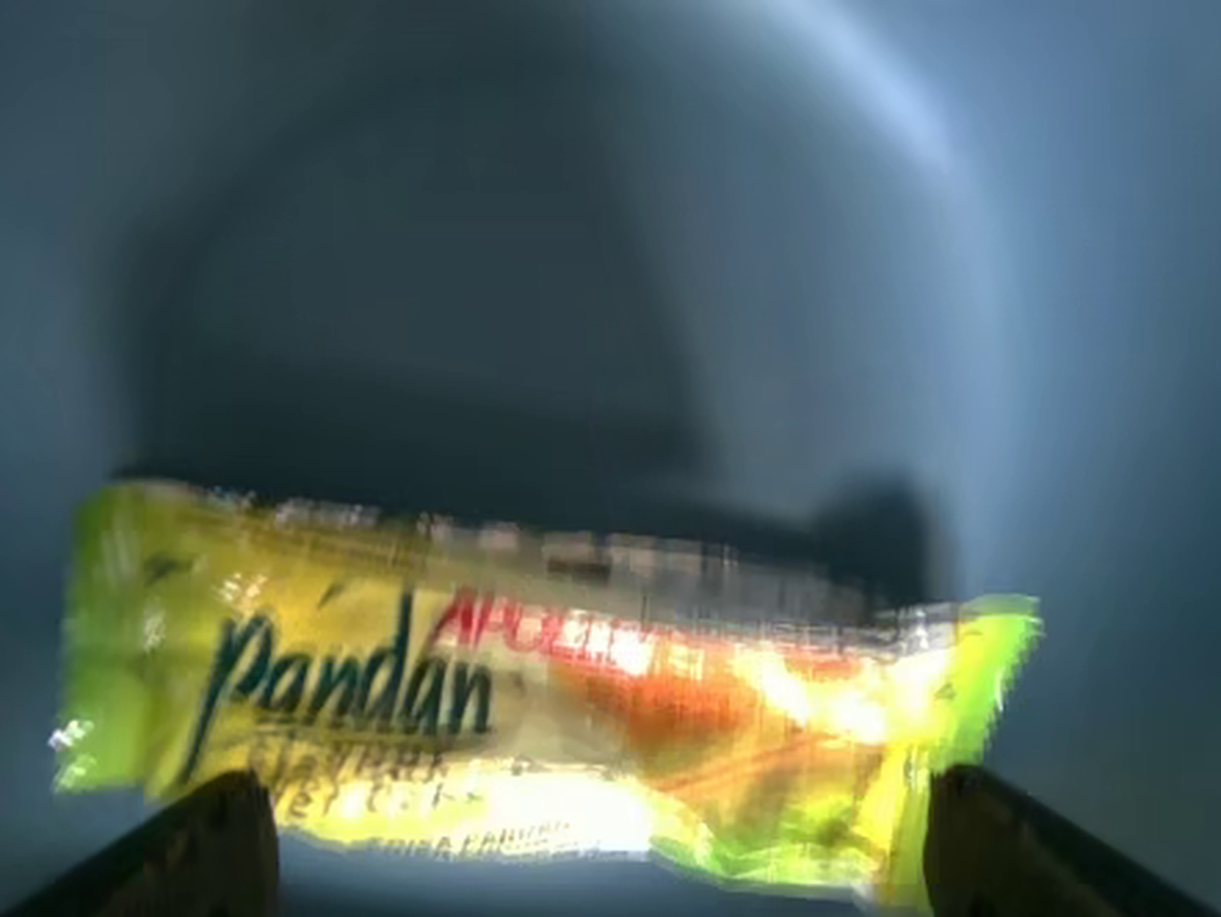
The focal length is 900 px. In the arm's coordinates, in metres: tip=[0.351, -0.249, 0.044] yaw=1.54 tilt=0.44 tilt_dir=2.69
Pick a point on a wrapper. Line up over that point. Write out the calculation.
Wrapper: pixel (479, 708)
Where the gripper would land: (543, 728)
Offset right in the picture: about -0.009 m
Offset up in the picture: about 0.004 m
Picture right, in the arm's axes = (cos(yaw), sin(yaw)) = (cos(1.54), sin(1.54)) = (0.031, 1.000)
Picture up, in the arm's axes = (-sin(yaw), cos(yaw)) = (-1.000, 0.031)
Move = offset right * picture right + offset up * picture up = -0.009 * (0.031, 1.000) + 0.004 * (-1.000, 0.031) = (-0.004, -0.009) m
Target = tip + move = (0.351, -0.249) + (-0.004, -0.009) = (0.347, -0.258) m
Distance to move = sqrt((-0.004)^2 + (-0.009)^2) = 0.010 m
Lined up before moving (within 0.02 m)? 0.010 < 0.02, so yes
